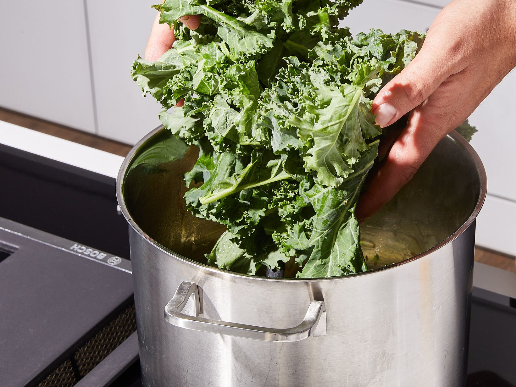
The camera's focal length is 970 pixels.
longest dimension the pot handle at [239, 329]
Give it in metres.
Probably 0.094 m.

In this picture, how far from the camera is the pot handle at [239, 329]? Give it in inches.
22.0 in or so.

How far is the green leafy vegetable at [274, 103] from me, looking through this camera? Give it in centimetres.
About 62.5 cm from the camera.

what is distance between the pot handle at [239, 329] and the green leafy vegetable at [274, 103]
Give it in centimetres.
About 14.9 cm, straight-line.

